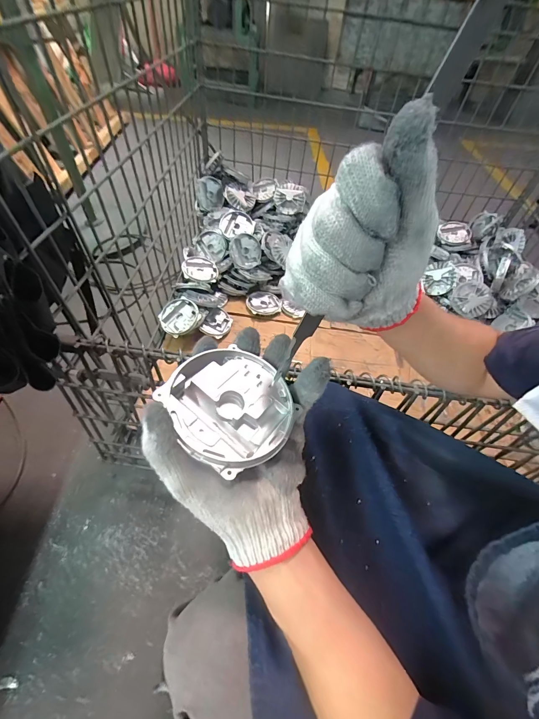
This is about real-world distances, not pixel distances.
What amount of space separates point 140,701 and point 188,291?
35.89 inches

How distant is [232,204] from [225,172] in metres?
0.135

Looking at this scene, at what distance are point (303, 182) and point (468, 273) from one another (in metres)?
0.685

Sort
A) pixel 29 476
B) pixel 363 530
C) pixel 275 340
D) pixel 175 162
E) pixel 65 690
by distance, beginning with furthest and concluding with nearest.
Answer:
pixel 175 162 > pixel 29 476 > pixel 65 690 > pixel 363 530 > pixel 275 340

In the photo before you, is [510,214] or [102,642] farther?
[510,214]

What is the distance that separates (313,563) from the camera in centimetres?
26.3

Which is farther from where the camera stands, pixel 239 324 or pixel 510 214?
pixel 510 214

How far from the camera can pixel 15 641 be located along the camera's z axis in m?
0.612

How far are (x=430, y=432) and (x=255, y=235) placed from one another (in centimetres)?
85.7

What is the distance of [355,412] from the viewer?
38.1 cm

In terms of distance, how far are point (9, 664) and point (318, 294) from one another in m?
0.889

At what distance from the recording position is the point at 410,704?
0.243 meters

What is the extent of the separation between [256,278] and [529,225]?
103.2cm

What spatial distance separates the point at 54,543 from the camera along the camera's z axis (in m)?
0.705

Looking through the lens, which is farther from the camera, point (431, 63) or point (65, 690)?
point (431, 63)

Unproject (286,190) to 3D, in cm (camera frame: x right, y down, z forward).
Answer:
(5.9, -60.7, 113.0)

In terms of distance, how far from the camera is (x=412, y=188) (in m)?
0.181

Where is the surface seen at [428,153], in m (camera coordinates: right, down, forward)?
(0.085, -0.110, 0.168)

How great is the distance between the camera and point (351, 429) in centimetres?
37.6

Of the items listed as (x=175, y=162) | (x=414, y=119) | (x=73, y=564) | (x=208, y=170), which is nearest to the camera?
(x=414, y=119)

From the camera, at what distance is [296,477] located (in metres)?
0.266

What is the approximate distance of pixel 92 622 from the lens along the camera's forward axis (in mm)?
632

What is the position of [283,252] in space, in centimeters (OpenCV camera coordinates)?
(4.4, -34.5, 101.7)
